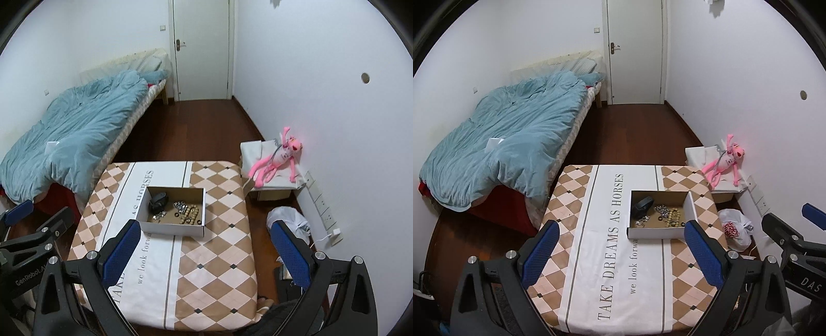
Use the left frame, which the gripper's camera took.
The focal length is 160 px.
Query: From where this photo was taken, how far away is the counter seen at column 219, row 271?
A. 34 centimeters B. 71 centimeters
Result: A
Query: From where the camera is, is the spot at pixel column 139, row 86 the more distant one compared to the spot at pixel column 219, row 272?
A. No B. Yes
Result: B
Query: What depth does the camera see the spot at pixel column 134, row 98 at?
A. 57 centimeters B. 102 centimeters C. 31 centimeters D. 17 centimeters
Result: B
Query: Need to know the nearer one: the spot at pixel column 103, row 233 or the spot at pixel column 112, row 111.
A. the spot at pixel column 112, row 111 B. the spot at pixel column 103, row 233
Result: B
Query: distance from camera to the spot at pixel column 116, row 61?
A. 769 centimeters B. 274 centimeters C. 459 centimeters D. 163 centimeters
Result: D
